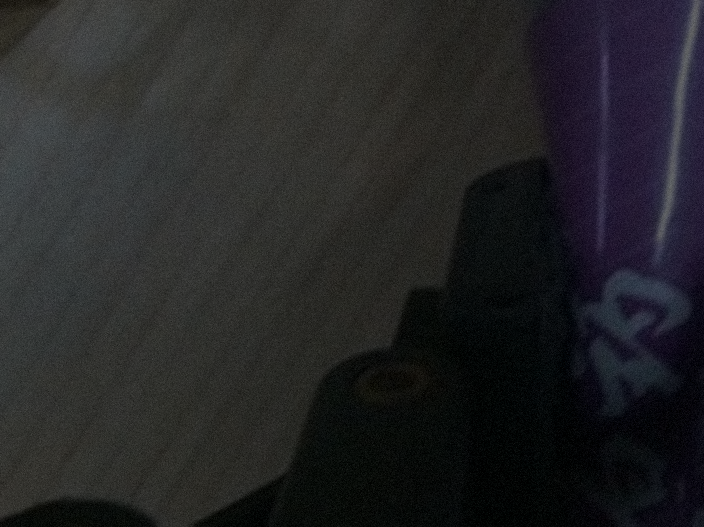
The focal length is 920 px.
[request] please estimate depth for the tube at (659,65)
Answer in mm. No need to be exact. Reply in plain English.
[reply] I'd estimate 78 millimetres.
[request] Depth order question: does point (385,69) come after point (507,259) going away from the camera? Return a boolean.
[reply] true
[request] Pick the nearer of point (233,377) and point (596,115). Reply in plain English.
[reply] Point (596,115) sits closer.
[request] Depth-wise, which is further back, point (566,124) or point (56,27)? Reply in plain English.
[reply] It's point (56,27).
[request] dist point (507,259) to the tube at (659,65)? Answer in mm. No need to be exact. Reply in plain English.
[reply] Somewhere around 22 millimetres.
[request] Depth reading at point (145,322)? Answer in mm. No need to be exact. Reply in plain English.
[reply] It's about 132 millimetres away.
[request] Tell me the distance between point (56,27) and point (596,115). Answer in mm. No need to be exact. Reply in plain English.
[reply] Around 77 millimetres.
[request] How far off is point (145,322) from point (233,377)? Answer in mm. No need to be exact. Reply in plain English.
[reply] approx 14 millimetres
